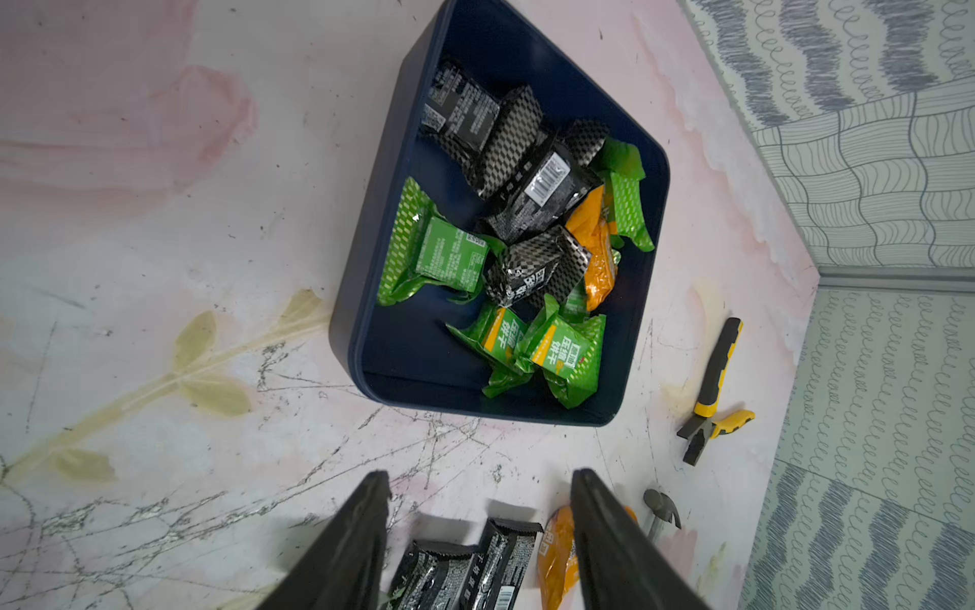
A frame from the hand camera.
> Tell the distance of the fingers tips to the storage box seen at 408,365. Reply in plain English.
My estimate: 0.124 m.
> I'm the arm. In my wrist camera, how far is the black packet seen at 434,566 above or below where I'm pointing? Reply in plain English.
0.149 m down in the wrist view.
> How much further along its pointing direction must the tool tip go to reach the level of the black packet seen at 434,566? Reply in plain English.
Still 0.057 m.
> Along the gripper's pointing direction, would the green packet seen at 495,331 lie beyond a 0.06 m advance?
yes
> Which way, and how far, should the hand shift sideways to be centered on the black packet seen at 434,566? Reply in plain English.
For the black packet seen at 434,566: 0.029 m to the left.
> Please report the left/right offset of the green packet seen at 495,331 from the gripper. Reply in plain English.
Should be 0.010 m to the right.
